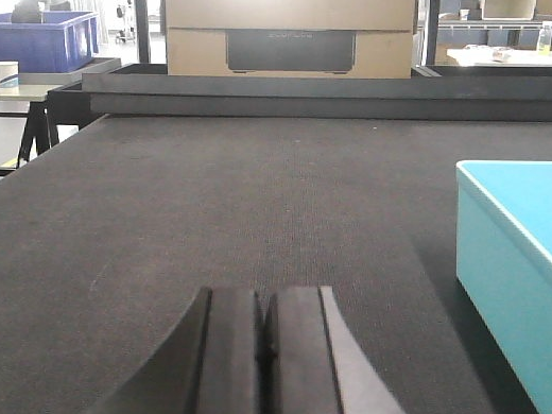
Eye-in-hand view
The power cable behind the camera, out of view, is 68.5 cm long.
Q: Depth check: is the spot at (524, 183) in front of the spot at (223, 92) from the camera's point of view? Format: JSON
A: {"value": true}
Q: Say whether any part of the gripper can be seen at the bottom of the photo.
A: Yes, it can.
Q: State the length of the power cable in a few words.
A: 68.5 cm
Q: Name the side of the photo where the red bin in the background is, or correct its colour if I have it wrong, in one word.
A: Blue
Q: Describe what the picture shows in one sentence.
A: A gripper points out over a mostly empty dark surface, with a turquoise container at the right and a brown box and a blue bin in the background.
